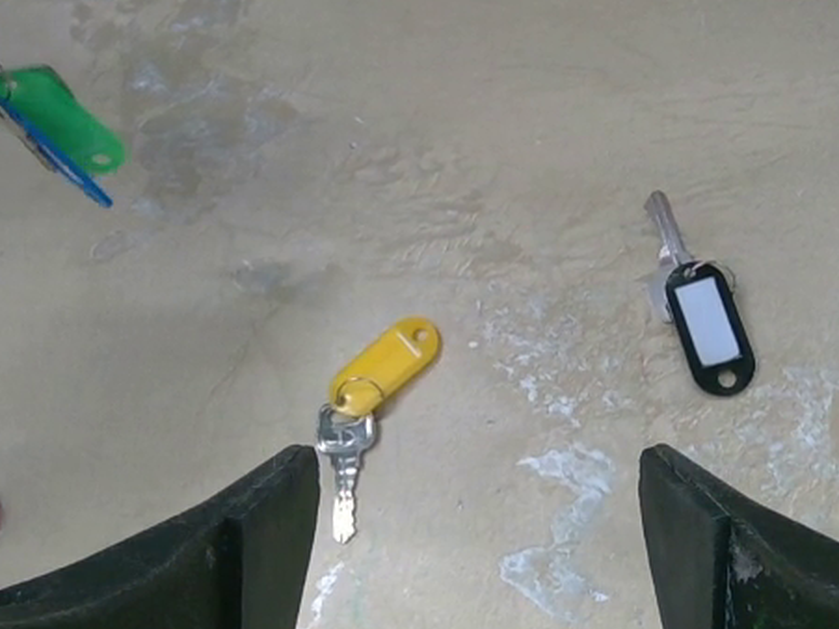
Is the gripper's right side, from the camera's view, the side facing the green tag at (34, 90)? no
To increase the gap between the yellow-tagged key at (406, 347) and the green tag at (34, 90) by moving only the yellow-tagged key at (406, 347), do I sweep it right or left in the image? right
